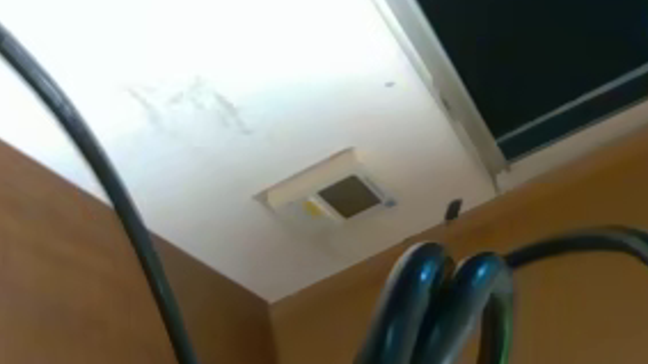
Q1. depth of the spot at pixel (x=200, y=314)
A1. 90.0 cm

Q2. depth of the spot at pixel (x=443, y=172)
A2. 92.5 cm

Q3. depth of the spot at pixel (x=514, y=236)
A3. 97.9 cm

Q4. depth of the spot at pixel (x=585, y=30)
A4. 85.8 cm

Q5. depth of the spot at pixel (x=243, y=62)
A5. 71.7 cm

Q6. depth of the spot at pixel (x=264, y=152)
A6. 82.2 cm

